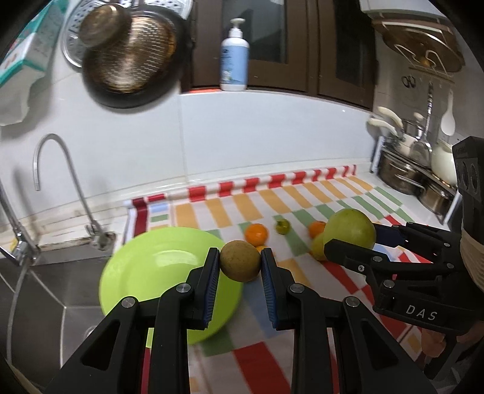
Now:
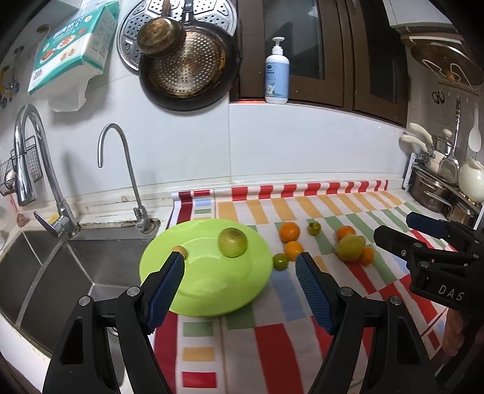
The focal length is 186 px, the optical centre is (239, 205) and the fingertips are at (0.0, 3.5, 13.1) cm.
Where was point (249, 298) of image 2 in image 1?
[223, 321]
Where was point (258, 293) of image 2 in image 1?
[231, 313]
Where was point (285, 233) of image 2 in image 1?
[251, 237]
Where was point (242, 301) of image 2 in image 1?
[215, 325]
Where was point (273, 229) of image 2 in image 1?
[237, 233]
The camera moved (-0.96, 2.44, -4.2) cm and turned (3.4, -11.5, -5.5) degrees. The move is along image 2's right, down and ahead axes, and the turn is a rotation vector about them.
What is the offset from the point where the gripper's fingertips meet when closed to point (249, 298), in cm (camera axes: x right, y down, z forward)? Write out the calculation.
Match in image 1: (223, 321)
Lens distortion: too large to triangulate
Estimated depth ≈ 22.4 cm
Right of the camera ≈ 1.3 cm
Down from the camera ≈ 12.3 cm
From the fingertips = (right, down, depth) − fingertips = (1.3, 12.3, 22.4) − (0.0, 3.5, 13.1) = (1.3, 8.8, 9.3) cm
If I closed now, would that point be between the fingertips? no
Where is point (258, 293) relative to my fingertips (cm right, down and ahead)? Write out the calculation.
Match in image 1: (231, 313)
Lens distortion: too large to triangulate
Estimated depth ≈ 23.2 cm
Right of the camera ≈ 2.5 cm
Down from the camera ≈ 11.9 cm
From the fingertips = (right, down, depth) − fingertips = (2.5, 11.9, 23.2) − (0.0, 3.5, 13.1) = (2.5, 8.4, 10.1) cm
If I closed now, would that point be between the fingertips? no
